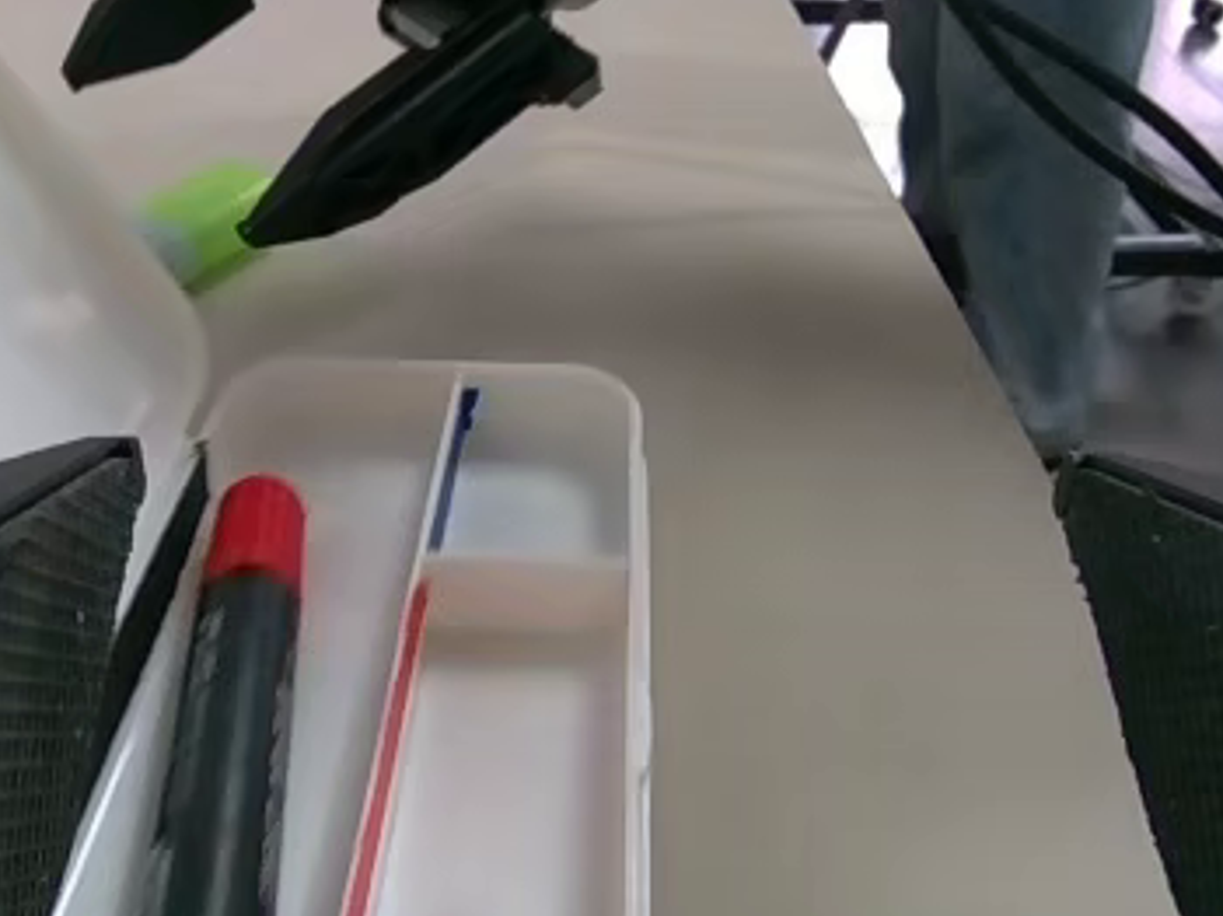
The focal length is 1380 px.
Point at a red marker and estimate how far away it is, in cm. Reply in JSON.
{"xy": [204, 861], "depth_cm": 18.1}
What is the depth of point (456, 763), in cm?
22.4
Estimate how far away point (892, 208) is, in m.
0.381
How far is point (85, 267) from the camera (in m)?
0.258
